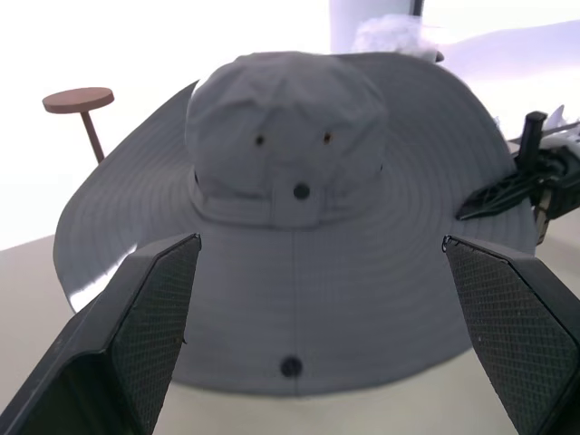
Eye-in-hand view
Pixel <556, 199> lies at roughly 27.0 centimeters from the camera.
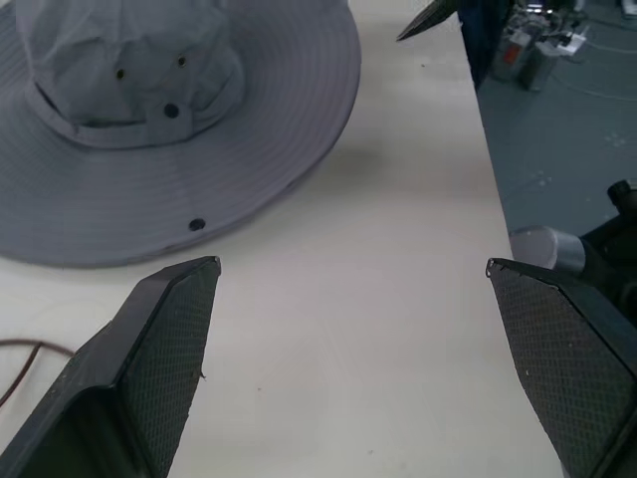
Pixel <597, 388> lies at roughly 6.3 centimeters from the camera.
